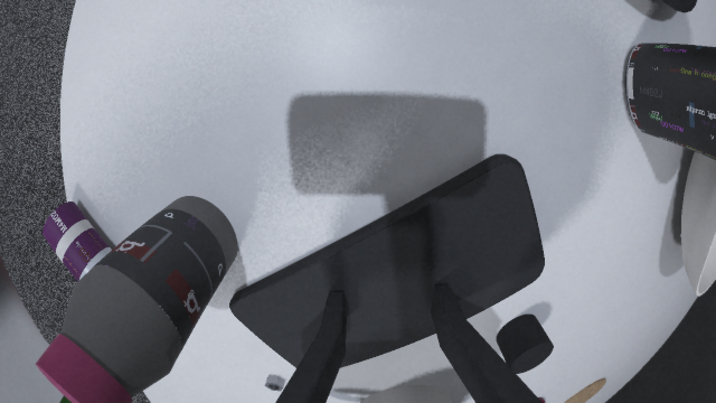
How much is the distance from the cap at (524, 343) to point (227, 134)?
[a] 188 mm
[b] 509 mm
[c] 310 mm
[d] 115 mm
a
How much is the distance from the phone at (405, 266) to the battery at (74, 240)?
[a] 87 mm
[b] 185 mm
b
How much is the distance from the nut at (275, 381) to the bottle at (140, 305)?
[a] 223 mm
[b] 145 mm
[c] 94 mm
b
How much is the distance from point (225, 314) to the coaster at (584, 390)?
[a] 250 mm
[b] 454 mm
b
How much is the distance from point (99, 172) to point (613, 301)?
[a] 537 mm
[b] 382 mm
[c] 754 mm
b
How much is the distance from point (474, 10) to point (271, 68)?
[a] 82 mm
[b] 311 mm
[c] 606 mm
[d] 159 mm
a
